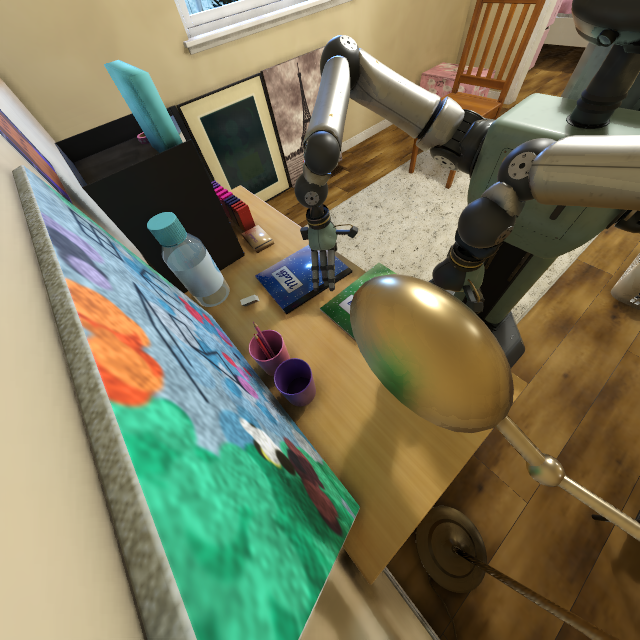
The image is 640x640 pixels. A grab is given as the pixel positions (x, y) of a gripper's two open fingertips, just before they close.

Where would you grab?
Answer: [[287, 406], [320, 380]]

